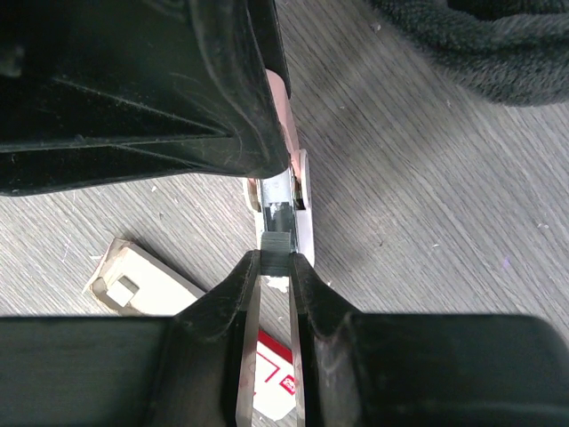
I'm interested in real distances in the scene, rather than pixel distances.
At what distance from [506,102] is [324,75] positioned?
7.7 centimetres

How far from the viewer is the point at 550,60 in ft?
0.269

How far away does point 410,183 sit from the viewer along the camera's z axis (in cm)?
16.3

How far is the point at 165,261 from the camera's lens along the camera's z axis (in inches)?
7.60

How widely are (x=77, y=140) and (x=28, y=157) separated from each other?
0.021 meters

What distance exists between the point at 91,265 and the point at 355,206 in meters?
0.153

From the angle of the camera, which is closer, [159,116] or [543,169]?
[159,116]

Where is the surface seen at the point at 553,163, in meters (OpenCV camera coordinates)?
(0.120, -0.024, 0.152)

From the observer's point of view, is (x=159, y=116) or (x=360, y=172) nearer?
(x=159, y=116)

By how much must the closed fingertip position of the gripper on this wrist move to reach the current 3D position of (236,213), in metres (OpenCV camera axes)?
(-0.020, -0.020, 0.030)

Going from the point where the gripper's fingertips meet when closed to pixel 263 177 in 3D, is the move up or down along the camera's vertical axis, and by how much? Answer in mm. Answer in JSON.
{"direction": "up", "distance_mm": 31}

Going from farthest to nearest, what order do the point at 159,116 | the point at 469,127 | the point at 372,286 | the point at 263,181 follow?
the point at 372,286 → the point at 469,127 → the point at 263,181 → the point at 159,116

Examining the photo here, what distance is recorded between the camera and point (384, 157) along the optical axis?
16.2 centimetres

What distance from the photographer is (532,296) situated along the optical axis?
17.0cm

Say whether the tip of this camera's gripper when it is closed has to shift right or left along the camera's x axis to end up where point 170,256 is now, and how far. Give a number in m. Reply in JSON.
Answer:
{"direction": "left", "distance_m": 0.058}

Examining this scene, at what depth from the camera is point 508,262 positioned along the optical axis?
16.7 cm

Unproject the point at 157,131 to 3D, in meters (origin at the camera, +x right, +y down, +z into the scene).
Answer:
(-0.025, -0.018, 0.072)

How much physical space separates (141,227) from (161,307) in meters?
0.048

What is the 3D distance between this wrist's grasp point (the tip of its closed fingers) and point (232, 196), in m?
0.045

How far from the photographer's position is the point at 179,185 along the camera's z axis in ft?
0.589

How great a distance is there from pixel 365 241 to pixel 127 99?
135mm

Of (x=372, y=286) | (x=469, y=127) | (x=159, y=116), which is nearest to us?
(x=159, y=116)

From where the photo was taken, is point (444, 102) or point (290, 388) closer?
point (444, 102)

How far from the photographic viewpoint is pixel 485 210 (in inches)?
6.36

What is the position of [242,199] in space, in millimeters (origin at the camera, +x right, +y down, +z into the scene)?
(-19, -9, 177)

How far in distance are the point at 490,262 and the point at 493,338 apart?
0.519 feet

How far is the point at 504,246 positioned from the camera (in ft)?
0.541
